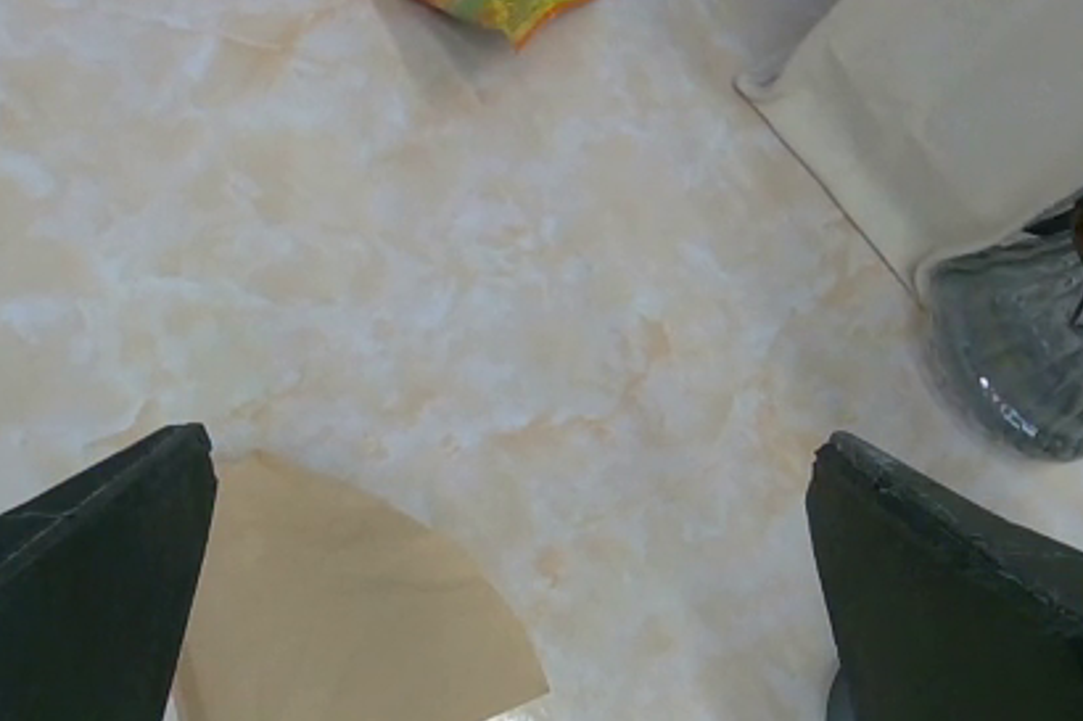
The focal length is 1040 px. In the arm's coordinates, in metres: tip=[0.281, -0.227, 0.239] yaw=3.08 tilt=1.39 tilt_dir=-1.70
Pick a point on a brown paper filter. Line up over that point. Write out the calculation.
Brown paper filter: pixel (352, 640)
Spot straight below the gripper: (275, 691)
Error right in the picture ~ 0.023 m
Error up in the picture ~ 0.016 m
Picture right, in the arm's axes = (cos(yaw), sin(yaw)) = (cos(3.08), sin(3.08)) = (-0.998, 0.062)
Picture up, in the arm's axes = (-sin(yaw), cos(yaw)) = (-0.062, -0.998)
Move = error right * picture right + error up * picture up = 0.023 * (-0.998, 0.062) + 0.016 * (-0.062, -0.998) = (-0.024, -0.015) m
Target = tip + move = (0.281, -0.227) + (-0.024, -0.015) = (0.257, -0.242) m
Distance to move = sqrt((-0.024)**2 + (-0.015)**2) = 0.028 m
Lined up already (within 0.02 m)? 0.028 >= 0.02, so no
